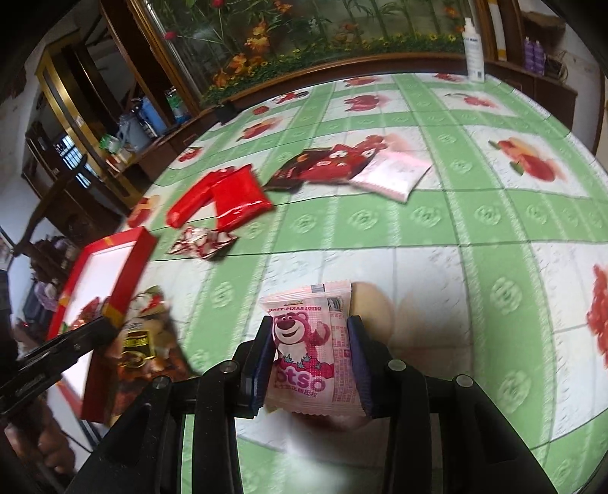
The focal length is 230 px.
How far does point column 452, row 396 lie from the point of view of this shot?
about 6.2 centimeters

hey which is further back, point column 228, row 212 or point column 273, row 150
point column 273, row 150

Tell me the distance from the viewpoint to point column 252, row 159.
about 30.5 centimeters

What is the depth value of point column 170, row 422?
about 4.9 centimeters

